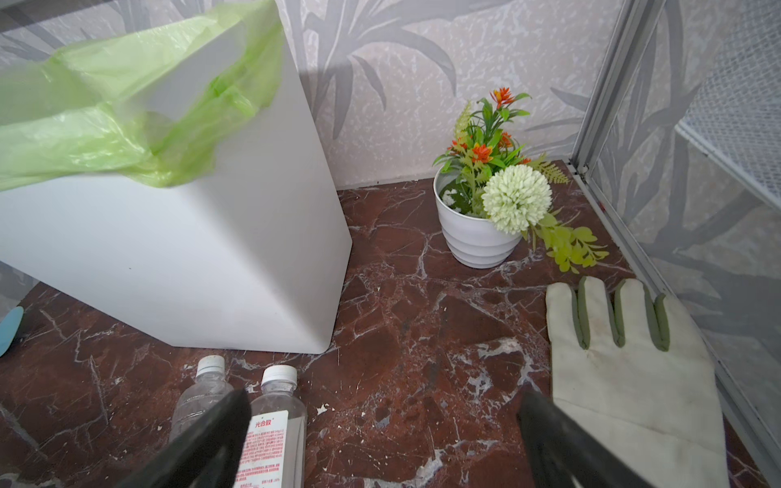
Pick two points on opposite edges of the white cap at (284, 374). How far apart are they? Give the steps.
Real size ≈ 3.9 cm
Endpoints: (263, 375), (297, 374)
Size in pixels = √((297 - 263)² + (375 - 374)²) = 34 px
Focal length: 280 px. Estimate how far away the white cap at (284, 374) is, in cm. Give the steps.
Depth = focal length · real size / size in pixels = 280 · 3.9 / 34 = 32.1 cm
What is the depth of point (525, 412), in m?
0.090
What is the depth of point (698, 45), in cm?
32.1
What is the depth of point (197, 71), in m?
0.168
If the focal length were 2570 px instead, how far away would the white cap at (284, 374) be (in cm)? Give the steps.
Depth = focal length · real size / size in pixels = 2570 · 3.9 / 34 = 294.8 cm
